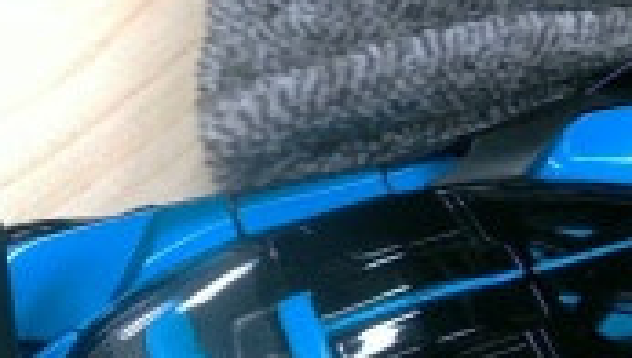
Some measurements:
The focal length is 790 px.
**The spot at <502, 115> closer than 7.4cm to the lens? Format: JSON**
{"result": false}

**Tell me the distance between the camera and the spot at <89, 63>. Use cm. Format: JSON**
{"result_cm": 16.7}

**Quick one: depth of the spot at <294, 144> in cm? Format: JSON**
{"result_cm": 13.6}

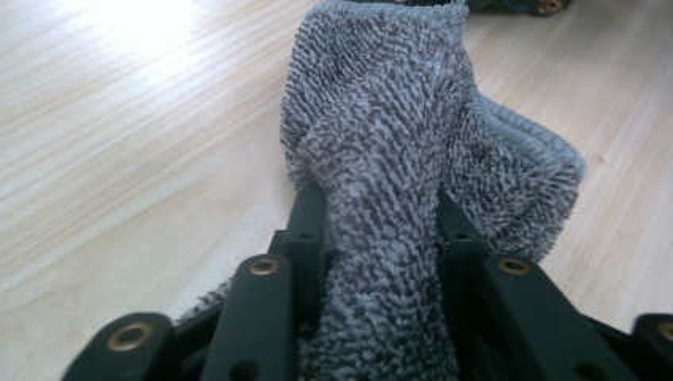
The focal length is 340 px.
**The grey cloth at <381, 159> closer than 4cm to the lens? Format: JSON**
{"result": false}

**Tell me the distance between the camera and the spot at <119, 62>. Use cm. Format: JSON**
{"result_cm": 14.7}

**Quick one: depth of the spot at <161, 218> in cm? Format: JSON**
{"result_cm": 11.6}

